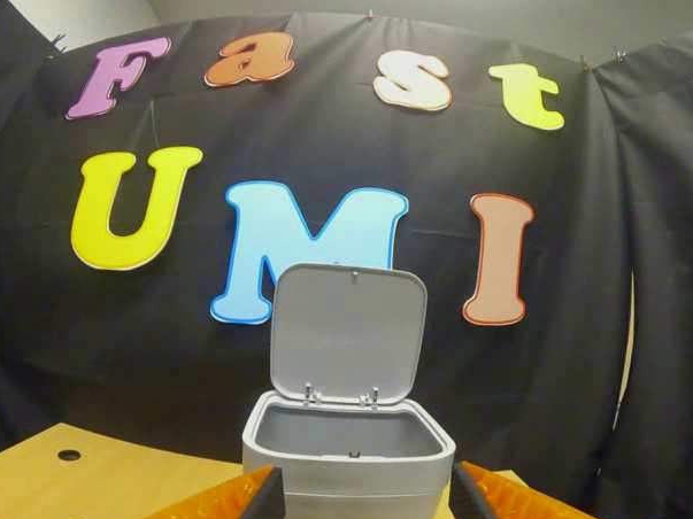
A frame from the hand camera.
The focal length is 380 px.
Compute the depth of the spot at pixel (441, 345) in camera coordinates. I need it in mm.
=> 681 millimetres
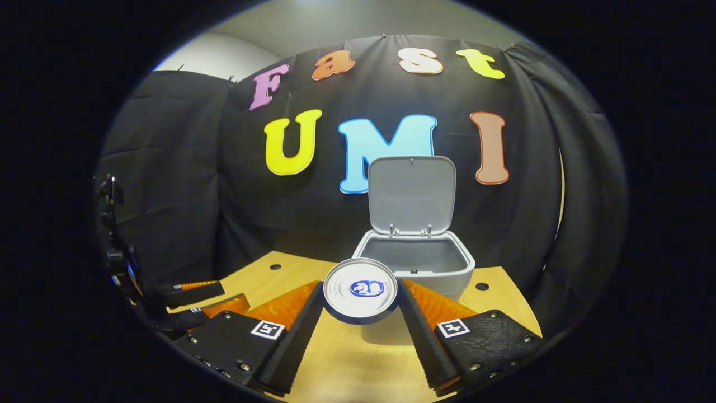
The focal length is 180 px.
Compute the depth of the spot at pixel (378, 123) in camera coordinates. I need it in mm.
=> 566 millimetres
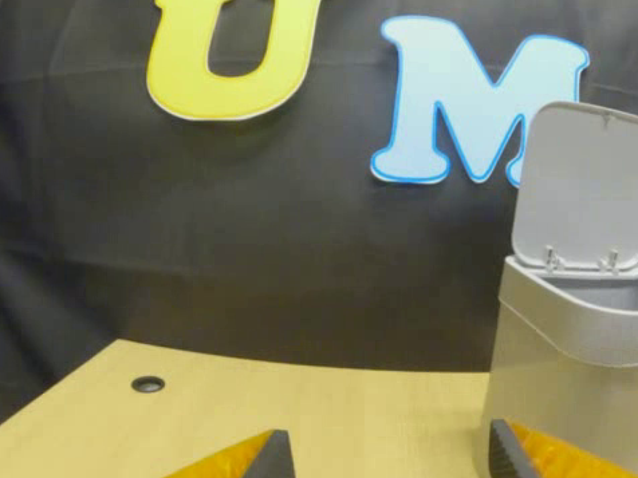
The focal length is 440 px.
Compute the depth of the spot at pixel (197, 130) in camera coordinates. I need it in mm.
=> 720 millimetres
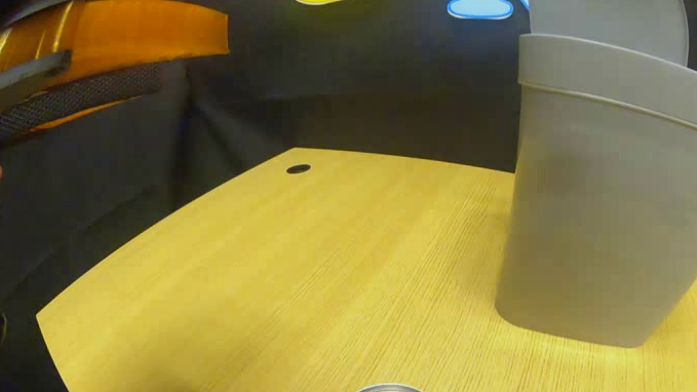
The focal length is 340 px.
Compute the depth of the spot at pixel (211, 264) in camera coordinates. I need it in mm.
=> 407 millimetres
